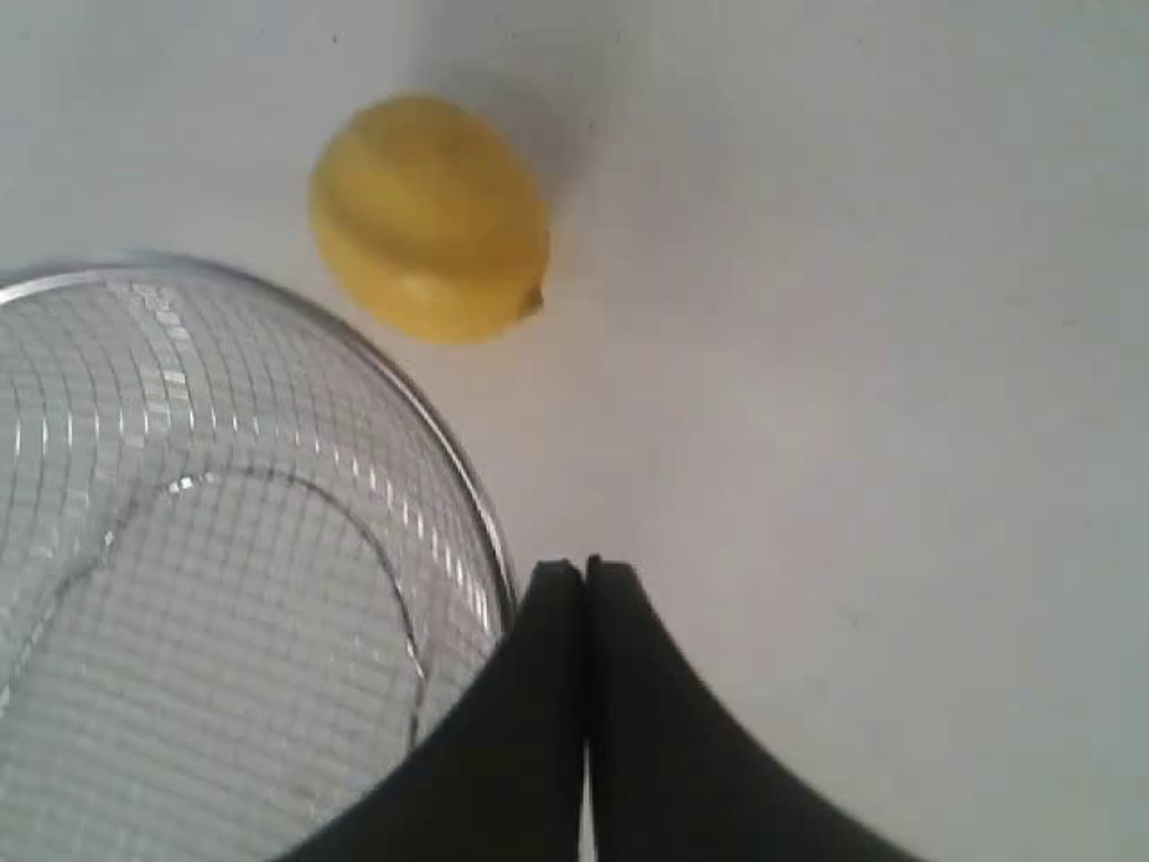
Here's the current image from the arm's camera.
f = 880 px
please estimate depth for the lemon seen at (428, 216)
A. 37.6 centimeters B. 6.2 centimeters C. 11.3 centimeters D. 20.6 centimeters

D. 20.6 centimeters

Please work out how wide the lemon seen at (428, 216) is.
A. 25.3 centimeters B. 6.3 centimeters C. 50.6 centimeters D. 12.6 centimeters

B. 6.3 centimeters

